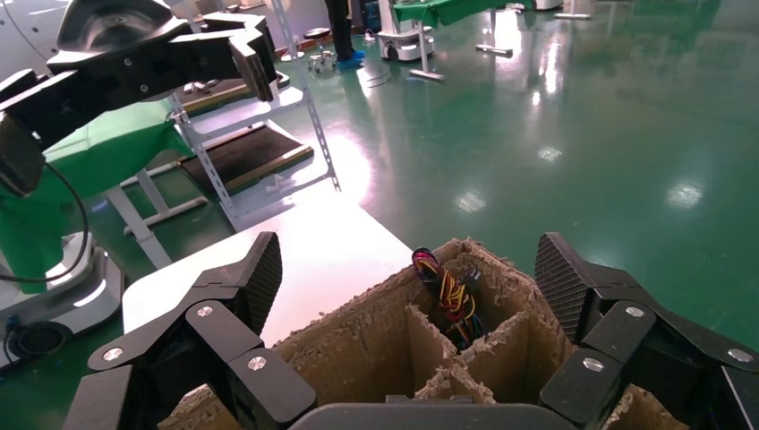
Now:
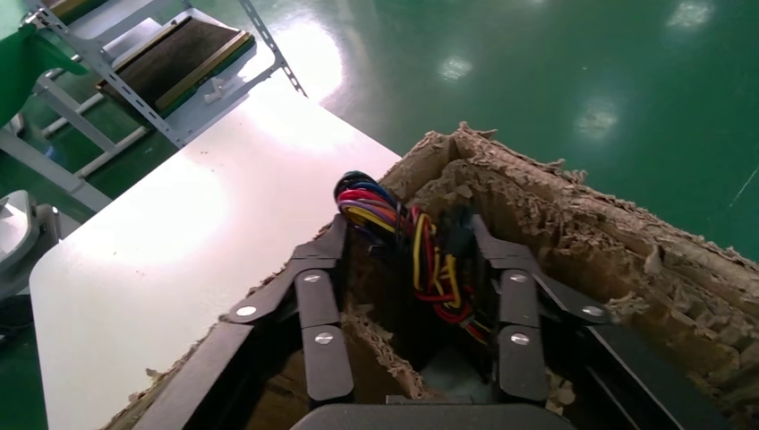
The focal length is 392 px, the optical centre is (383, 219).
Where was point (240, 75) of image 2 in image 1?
[297, 177]
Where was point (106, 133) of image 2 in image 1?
[163, 197]
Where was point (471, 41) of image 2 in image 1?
[486, 184]
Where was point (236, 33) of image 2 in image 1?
[300, 145]
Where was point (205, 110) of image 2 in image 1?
[263, 198]
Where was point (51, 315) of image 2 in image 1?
[139, 325]
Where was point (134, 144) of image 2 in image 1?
[184, 212]
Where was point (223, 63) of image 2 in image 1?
[285, 165]
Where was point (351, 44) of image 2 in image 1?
[387, 167]
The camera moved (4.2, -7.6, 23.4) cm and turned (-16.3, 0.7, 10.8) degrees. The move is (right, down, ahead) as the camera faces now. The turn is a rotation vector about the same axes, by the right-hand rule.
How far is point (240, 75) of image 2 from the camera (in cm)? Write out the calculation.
Same point in image 1: (297, 177)
Lens distortion: small
Without the rotation = (297, 177) rotated by (16.3, -0.7, -10.8) degrees = (268, 77)
Parallax in x = 268 − 240 = 28 px
Pixels from centre = 268 − 383 = -115 px
Depth = (focal length × move right − pixels from centre × move ahead) ÷ parallax = (392 × 4.2 − (-115) × 23.4) ÷ 28 = (1646.4 − (-2691)) ÷ 28 = 4337.4 ÷ 28 = 154.9 cm
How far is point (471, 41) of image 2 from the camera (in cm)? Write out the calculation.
Same point in image 1: (486, 184)
Lens distortion: small
Without the rotation = (486, 184) rotated by (16.3, -0.7, -10.8) degrees = (469, 46)
Parallax in y = 46 − 41 = 5 px, too small to triangulate
Estimated depth ≈ 184.9 cm
